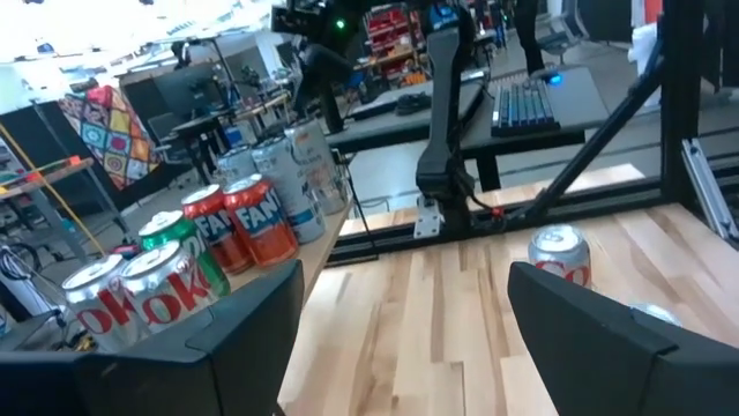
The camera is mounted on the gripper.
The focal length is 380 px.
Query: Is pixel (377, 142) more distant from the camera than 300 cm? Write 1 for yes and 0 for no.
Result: 0
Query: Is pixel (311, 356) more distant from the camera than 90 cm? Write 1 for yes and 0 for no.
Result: 0
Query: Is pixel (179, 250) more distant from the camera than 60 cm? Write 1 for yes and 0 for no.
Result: 0
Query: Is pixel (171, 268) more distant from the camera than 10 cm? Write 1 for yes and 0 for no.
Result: 1
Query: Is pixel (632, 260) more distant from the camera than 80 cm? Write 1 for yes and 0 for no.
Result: 0
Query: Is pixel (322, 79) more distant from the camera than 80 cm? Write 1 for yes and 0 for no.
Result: 0
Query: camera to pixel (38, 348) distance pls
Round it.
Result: 256 cm.
